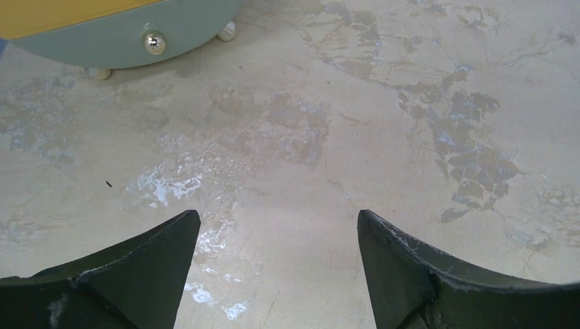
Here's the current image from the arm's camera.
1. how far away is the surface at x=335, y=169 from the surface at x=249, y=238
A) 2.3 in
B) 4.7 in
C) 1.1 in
B)
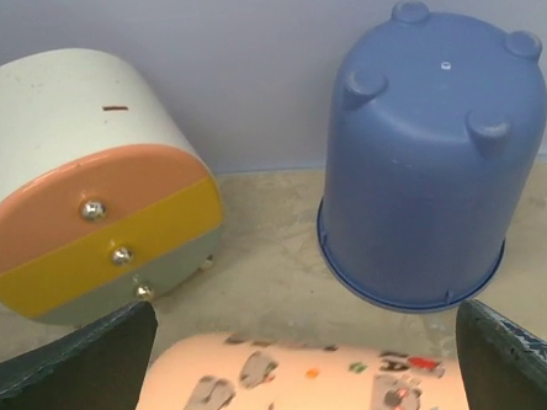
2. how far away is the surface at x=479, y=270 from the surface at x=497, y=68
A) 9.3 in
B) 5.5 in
A)
